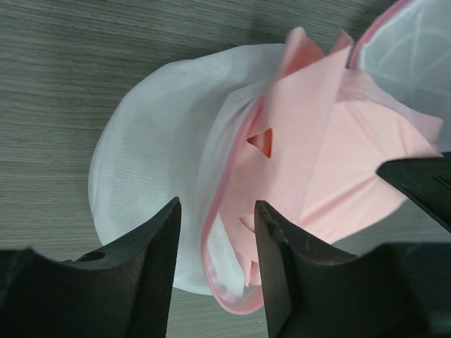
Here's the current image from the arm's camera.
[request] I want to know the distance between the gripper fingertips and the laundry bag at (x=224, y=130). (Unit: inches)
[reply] 2
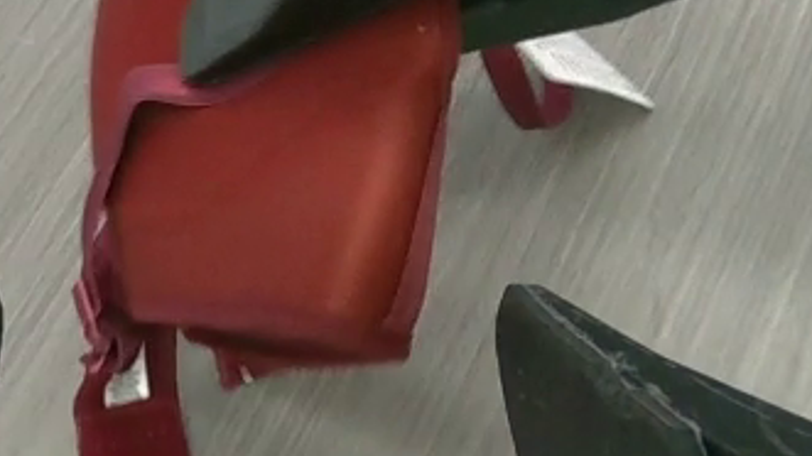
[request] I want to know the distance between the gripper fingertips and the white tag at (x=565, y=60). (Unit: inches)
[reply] 10
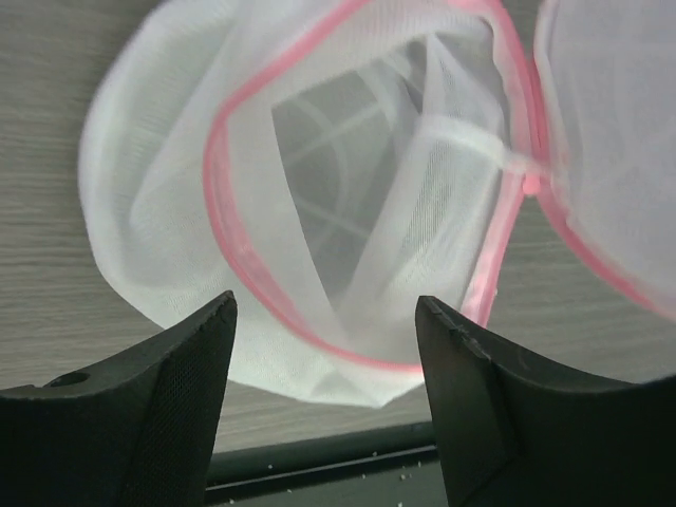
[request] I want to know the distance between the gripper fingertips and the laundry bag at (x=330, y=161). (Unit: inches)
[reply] 4
